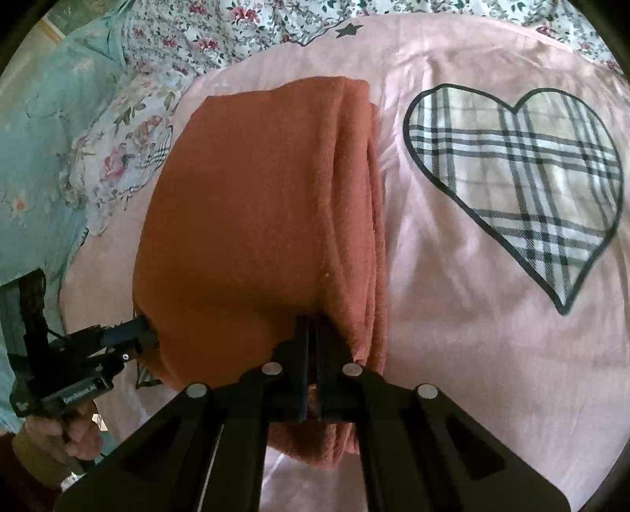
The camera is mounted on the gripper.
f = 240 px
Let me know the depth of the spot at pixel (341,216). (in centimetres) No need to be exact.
12
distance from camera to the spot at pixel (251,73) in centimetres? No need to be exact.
29
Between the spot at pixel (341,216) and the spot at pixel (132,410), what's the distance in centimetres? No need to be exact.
30
